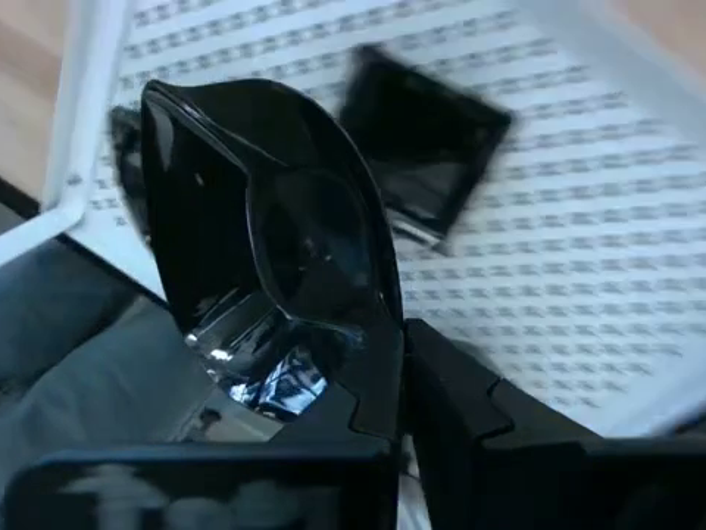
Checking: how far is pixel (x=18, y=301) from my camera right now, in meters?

0.608 meters

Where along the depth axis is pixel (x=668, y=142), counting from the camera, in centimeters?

16.7 centimeters

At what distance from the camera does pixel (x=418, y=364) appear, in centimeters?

8.8 centimeters

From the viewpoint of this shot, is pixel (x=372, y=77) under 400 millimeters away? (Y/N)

Y

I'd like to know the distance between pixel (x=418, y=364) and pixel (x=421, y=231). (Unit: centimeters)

12.1 centimeters

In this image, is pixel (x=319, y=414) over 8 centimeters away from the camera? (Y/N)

N

